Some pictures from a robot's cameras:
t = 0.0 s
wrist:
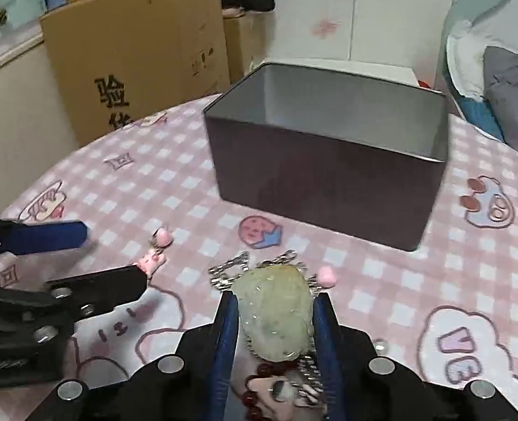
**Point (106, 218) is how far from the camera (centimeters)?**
23.3

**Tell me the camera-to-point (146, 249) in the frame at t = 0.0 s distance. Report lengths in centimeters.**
21.0

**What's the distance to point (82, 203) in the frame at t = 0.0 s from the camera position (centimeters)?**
24.7

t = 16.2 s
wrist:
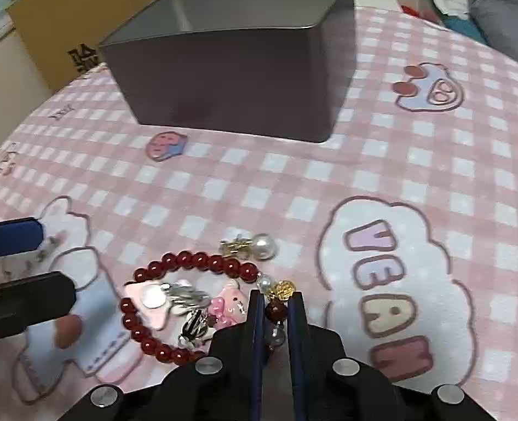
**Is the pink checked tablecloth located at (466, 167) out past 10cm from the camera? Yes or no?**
yes

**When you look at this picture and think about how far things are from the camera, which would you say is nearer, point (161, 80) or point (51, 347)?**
point (51, 347)

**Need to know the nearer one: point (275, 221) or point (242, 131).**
point (275, 221)

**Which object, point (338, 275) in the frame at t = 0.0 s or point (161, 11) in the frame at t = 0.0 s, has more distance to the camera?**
point (161, 11) in the frame at t = 0.0 s

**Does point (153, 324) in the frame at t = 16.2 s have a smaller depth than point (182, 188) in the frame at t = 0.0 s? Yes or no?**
yes

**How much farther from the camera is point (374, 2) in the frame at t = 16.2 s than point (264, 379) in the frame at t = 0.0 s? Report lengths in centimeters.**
88.9

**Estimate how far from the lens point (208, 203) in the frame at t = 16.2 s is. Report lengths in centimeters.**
16.8

